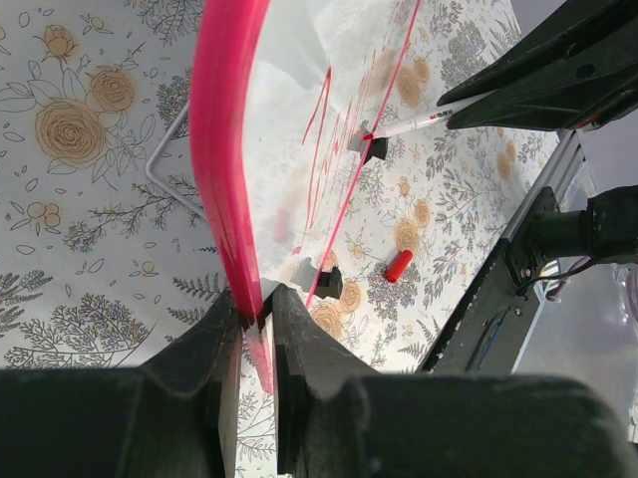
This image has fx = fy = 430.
Scanning the image from right to left, would you reach the white marker at pixel [438, 115] before or after the gripper?
=> before
Right or left: which direction should I push the white marker at pixel [438, 115] to widen its gap from the photo's centre line?
=> right
When painting this scene from back to front, would the short red marker cap at pixel [399, 264] be painted after the white marker at pixel [438, 115]?
=> no
Relative to the gripper in the camera image, which side does the short red marker cap at pixel [399, 264] occupy, right or left?
=> right
